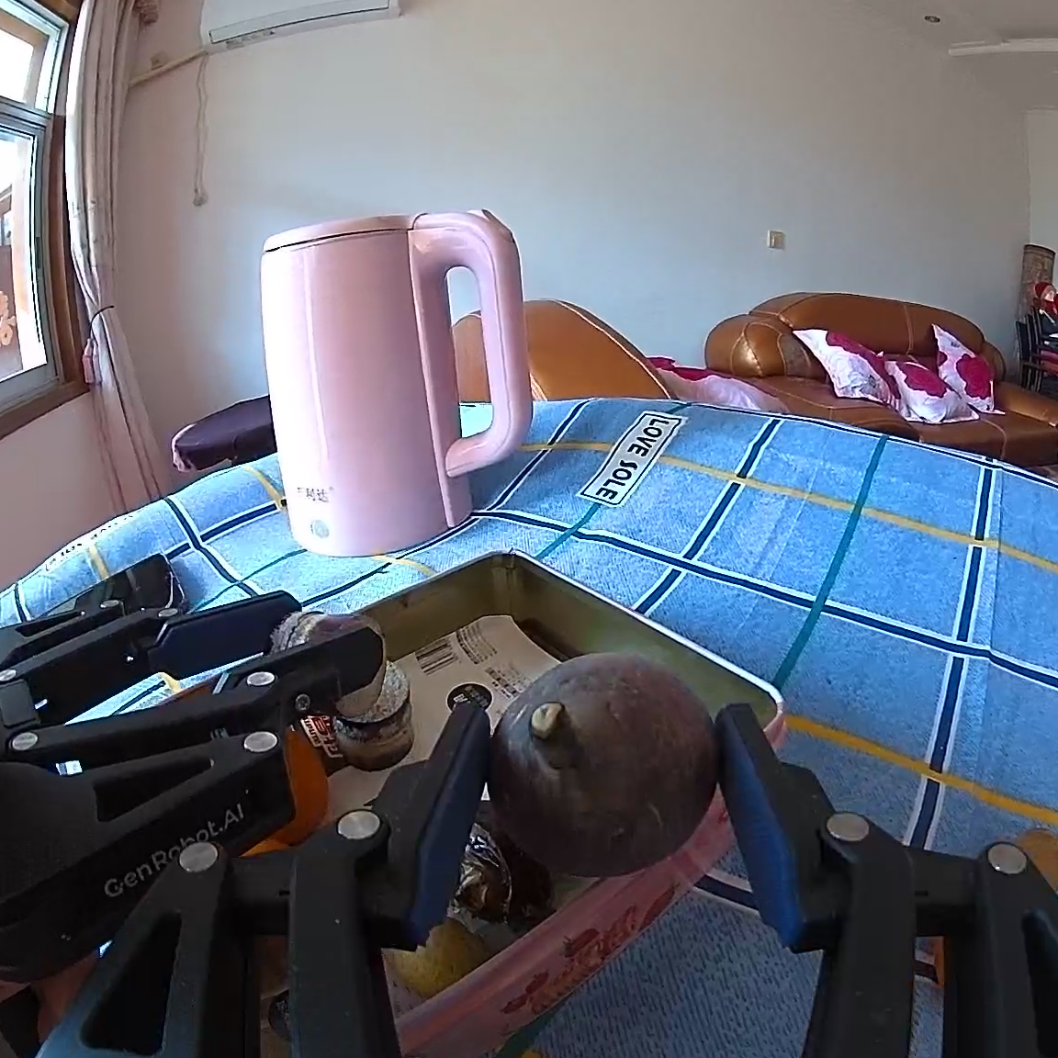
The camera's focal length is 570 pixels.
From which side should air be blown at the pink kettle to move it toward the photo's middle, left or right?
left
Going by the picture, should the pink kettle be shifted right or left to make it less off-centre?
right
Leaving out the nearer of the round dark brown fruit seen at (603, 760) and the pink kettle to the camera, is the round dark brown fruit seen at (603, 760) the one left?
no
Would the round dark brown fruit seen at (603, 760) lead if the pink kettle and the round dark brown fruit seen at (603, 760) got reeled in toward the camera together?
yes
